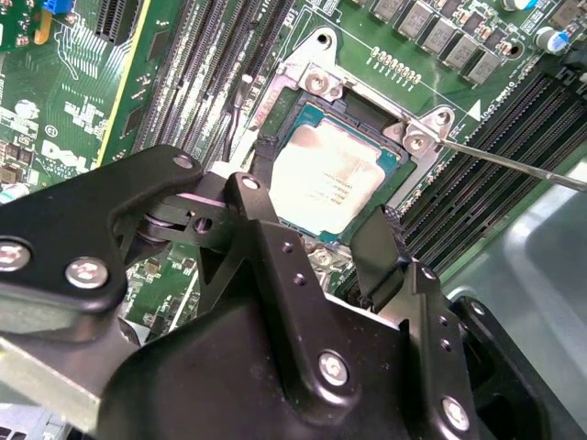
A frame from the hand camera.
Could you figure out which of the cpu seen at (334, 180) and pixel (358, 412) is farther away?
cpu seen at (334, 180)
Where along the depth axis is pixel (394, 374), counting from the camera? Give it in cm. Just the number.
7.7
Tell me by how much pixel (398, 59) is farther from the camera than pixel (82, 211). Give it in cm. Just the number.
6.4
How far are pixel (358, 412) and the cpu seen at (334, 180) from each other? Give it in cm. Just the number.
10.2
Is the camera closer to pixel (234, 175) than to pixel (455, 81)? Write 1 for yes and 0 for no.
1
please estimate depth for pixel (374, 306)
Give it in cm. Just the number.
11.9
